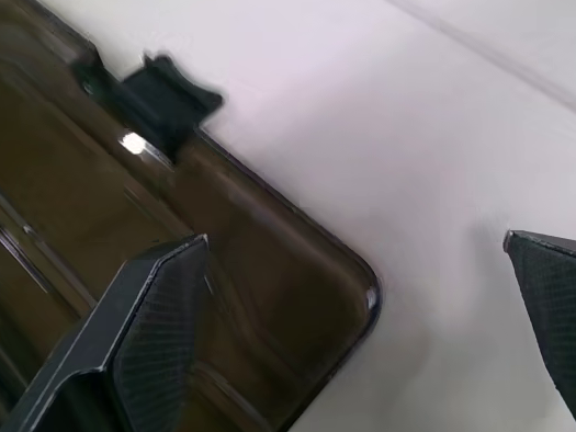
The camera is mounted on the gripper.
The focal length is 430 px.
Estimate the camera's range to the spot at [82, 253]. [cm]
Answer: 12.7
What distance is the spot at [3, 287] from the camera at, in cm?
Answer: 12.3
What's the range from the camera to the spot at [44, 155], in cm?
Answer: 14.3
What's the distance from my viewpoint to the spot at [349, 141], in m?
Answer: 0.141
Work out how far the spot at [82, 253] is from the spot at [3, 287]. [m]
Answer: 0.023
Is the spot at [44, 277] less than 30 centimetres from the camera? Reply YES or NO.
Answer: YES
